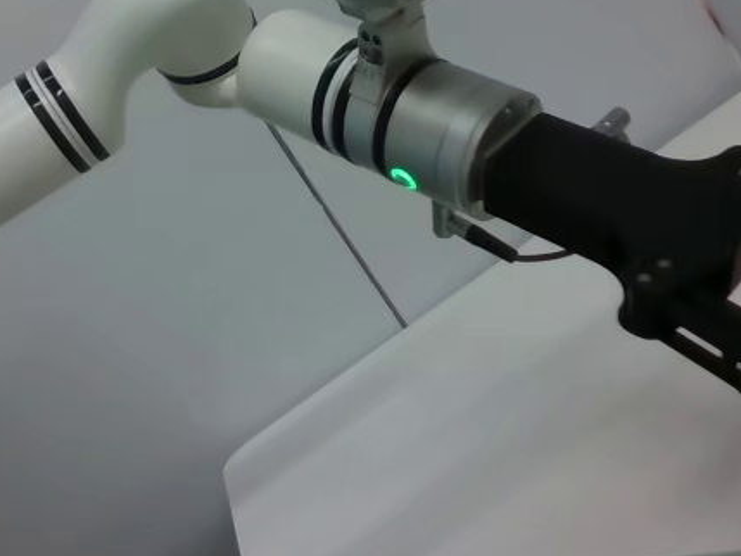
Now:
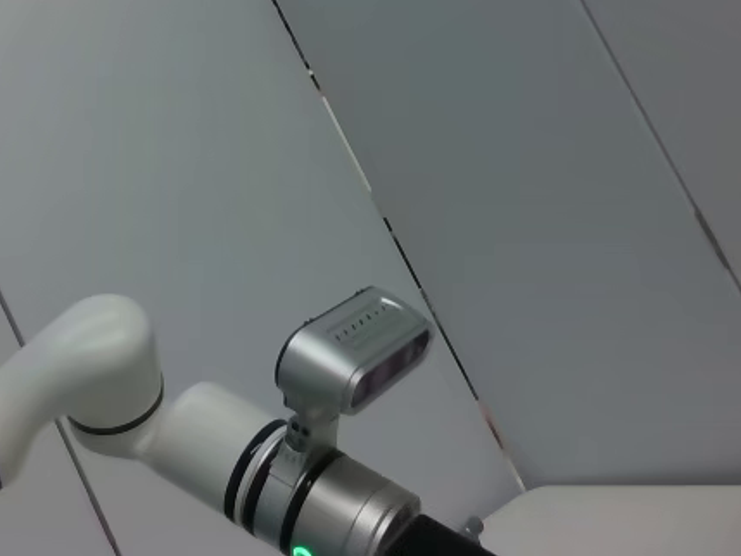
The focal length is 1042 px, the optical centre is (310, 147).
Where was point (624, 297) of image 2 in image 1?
out of view
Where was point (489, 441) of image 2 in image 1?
[709, 32]
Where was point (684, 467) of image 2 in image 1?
out of view
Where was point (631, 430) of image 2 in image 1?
out of view
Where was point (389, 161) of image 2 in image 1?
out of view
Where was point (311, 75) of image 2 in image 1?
out of view
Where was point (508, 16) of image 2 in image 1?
out of view
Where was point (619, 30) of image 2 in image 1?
out of view
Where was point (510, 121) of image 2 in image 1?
out of view
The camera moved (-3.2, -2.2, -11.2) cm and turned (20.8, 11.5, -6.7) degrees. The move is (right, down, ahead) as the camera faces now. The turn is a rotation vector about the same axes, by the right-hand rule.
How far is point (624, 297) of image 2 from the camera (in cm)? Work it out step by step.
Match in image 1: out of view, so can't triangulate
Estimated depth ~ 88.7 cm
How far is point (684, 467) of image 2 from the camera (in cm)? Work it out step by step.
Match in image 1: out of view, so can't triangulate
Estimated depth ~ 90.5 cm
